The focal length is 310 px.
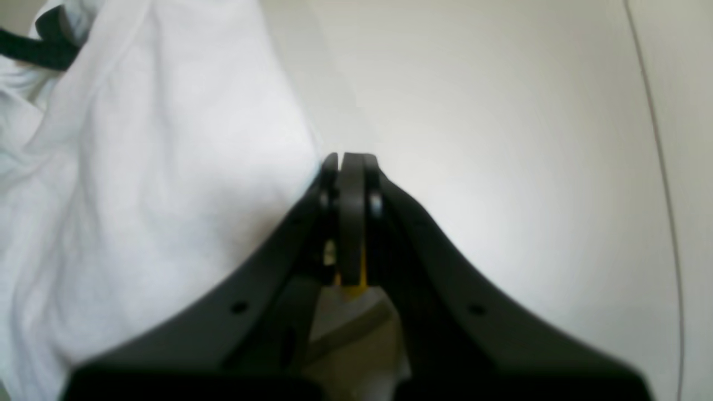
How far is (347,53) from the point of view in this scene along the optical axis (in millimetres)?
157

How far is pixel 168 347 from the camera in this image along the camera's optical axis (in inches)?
1.88

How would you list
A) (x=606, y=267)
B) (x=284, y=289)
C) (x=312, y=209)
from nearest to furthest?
(x=284, y=289) < (x=312, y=209) < (x=606, y=267)

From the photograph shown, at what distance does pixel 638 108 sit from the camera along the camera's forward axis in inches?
5.38

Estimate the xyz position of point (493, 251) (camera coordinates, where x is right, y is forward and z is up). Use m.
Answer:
(0.059, 0.133, -0.022)

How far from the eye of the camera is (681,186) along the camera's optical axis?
0.13 metres

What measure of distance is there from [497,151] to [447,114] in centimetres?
2.9

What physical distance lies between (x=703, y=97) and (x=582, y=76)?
53mm

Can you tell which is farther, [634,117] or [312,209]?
[634,117]

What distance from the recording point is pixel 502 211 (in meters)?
0.14

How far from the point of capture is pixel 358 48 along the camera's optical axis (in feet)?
0.51

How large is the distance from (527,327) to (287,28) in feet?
0.57

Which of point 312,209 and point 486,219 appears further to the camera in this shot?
point 486,219

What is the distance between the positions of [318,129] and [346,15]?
0.213 feet

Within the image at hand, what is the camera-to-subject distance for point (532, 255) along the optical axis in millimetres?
131

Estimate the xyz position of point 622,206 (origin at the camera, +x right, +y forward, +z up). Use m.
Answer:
(0.114, 0.131, -0.003)

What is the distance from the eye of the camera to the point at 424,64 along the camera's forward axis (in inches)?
5.95

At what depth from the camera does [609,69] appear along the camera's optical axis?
14.1 centimetres

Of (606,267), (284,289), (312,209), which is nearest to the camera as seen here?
(284,289)

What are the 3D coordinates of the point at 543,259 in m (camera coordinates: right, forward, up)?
(0.080, 0.131, -0.025)

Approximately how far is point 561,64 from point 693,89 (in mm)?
58

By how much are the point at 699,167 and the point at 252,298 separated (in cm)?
18.6
